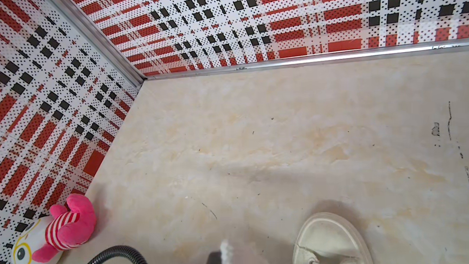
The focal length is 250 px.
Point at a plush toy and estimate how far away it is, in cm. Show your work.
Position in the image: (60, 231)
Edge pixels: (33, 223), (60, 256)
Span in the image = √((60 - 33)² + (256 - 223)²) = 43 px
Actual span ≈ 9.1 cm
Depth = focal length · actual span / span in the image = 250 · 9.1 / 43 = 52.9 cm
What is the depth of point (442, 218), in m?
0.323
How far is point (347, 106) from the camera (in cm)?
46.3
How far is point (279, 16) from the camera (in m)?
0.542
